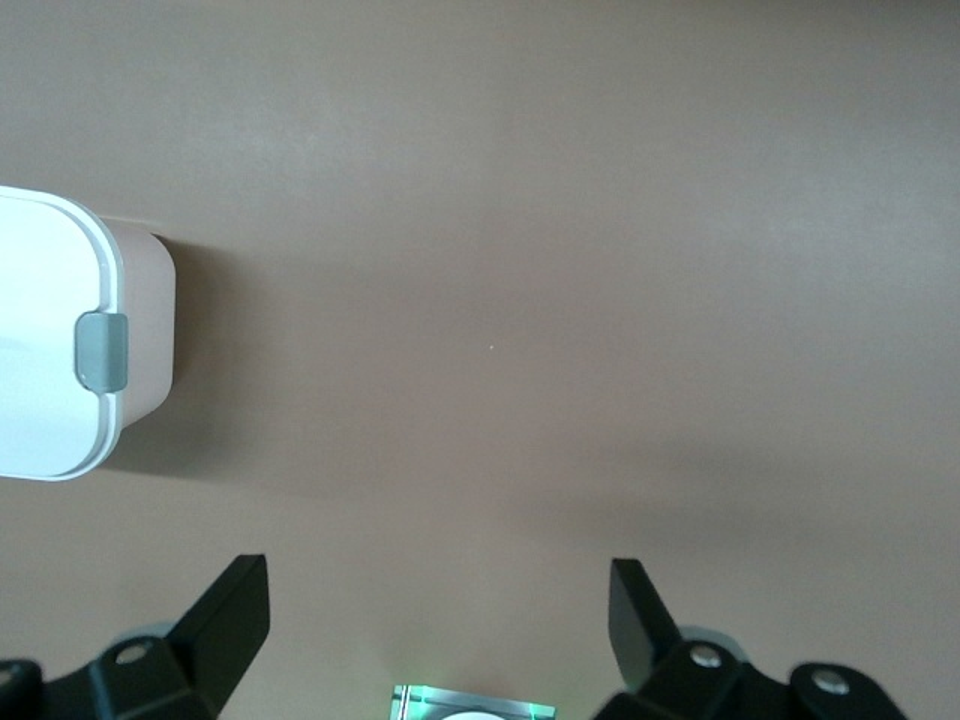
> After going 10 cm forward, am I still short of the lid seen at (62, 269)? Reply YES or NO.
YES.
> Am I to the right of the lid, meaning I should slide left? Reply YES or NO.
YES.
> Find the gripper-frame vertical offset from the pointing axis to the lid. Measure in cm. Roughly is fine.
Up 10 cm.
